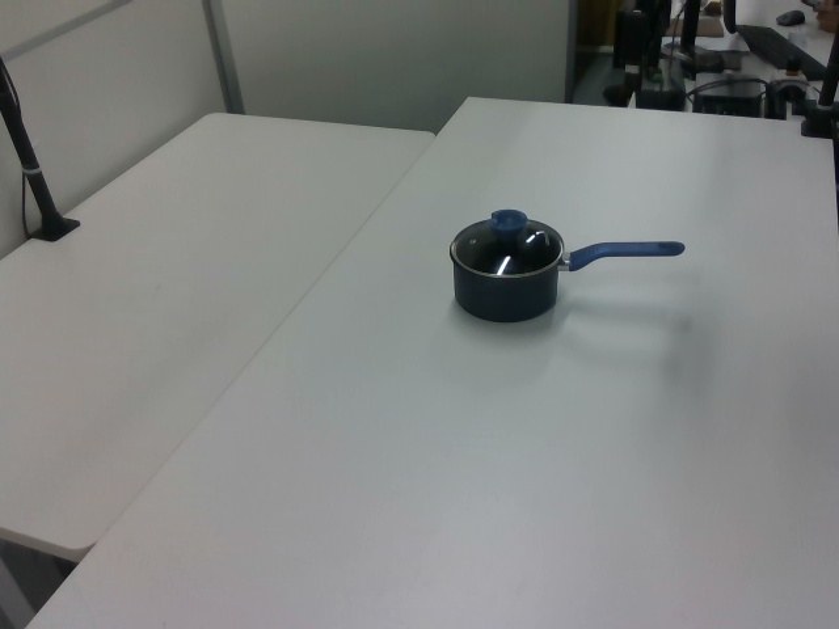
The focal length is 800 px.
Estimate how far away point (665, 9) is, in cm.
100.1
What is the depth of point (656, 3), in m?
0.979
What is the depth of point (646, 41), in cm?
98.6
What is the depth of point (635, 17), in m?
0.951
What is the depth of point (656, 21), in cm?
98.3
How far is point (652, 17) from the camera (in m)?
0.978
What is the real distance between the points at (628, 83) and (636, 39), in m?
0.063
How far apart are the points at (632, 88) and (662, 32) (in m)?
0.104
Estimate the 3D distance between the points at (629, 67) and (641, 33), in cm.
5.1
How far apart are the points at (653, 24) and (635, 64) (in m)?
0.053
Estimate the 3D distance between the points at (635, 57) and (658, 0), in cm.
8.3
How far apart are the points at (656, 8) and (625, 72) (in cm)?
8.2
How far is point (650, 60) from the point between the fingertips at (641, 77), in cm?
4.4
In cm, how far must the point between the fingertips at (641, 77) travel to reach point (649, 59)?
4.4
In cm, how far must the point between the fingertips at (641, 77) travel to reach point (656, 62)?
4.4
